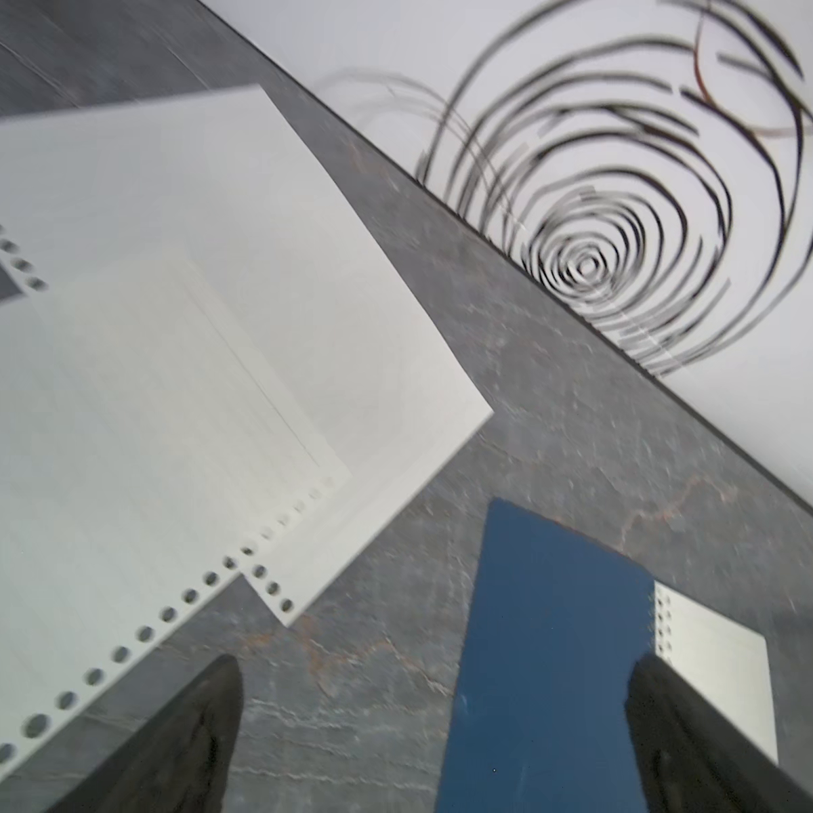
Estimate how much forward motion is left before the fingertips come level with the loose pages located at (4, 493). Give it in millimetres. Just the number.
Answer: 77
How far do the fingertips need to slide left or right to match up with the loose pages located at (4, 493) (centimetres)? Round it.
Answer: 16 to the left
